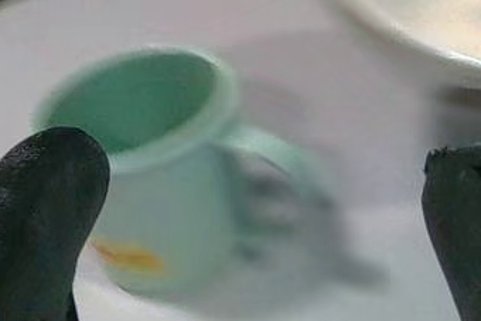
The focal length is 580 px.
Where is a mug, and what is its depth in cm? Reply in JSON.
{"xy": [186, 85], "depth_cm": 27.4}
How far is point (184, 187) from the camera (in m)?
0.228
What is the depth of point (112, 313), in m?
0.260
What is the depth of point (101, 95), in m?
0.279
